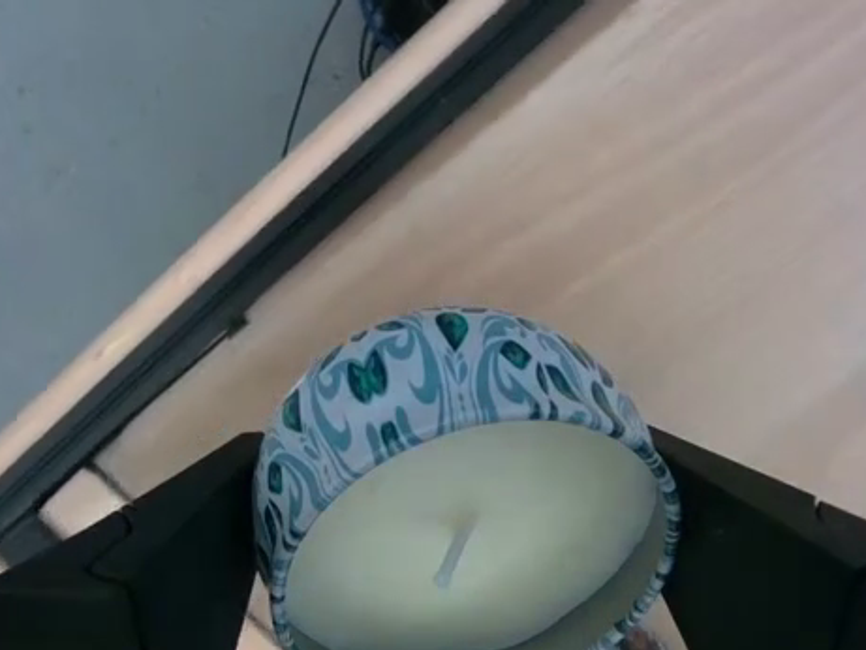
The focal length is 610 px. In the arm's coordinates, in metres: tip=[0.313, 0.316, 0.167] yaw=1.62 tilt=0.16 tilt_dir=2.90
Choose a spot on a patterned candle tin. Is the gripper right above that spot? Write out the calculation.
Patterned candle tin: at (463, 493)
Going straight down, the gripper lands at: (439, 450)
Offset right in the picture ≈ 0.001 m
Offset up in the picture ≈ 0.003 m
Picture right, in the arm's axes = (cos(yaw), sin(yaw)) = (cos(1.62), sin(1.62)) = (-0.049, 0.999)
Picture up, in the arm's axes = (-sin(yaw), cos(yaw)) = (-0.999, -0.049)
Move = offset right · picture right + offset up · picture up = 0.001 · (-0.049, 0.999) + 0.003 · (-0.999, -0.049) = (-0.003, 0.001) m
Goal = tip + move = (0.313, 0.316) + (-0.003, 0.001) = (0.310, 0.317) m
Distance to move = √((-0.003)² + 0.001²) = 0.003 m
Lined up (within 0.02 m)? 0.003 < 0.02, so yes
